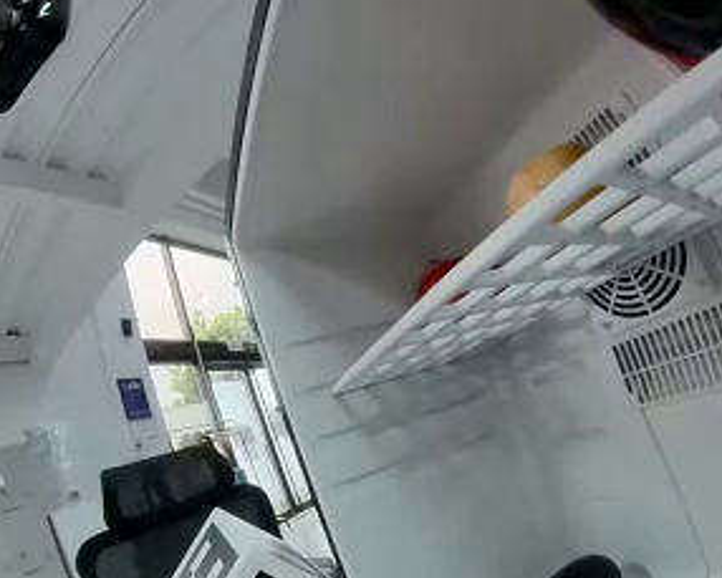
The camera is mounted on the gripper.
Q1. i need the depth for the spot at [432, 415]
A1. 31.4 centimeters

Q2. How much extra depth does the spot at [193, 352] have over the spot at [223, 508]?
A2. 365.5 centimeters

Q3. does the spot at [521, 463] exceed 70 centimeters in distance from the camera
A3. no

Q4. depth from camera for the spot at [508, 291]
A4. 20.0 centimeters

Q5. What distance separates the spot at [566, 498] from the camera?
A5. 27.8 centimeters

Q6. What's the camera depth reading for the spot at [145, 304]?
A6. 425.4 centimeters

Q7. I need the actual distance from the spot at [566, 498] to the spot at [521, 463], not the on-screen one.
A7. 5.4 centimeters

